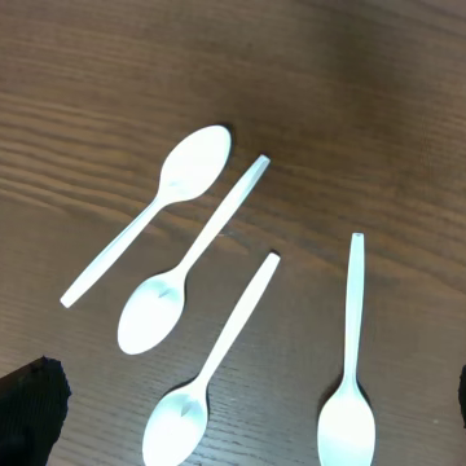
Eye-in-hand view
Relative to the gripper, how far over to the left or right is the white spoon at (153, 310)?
7.3 centimetres left
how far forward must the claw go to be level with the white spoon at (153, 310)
roughly 17.0 centimetres
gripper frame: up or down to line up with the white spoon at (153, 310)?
down
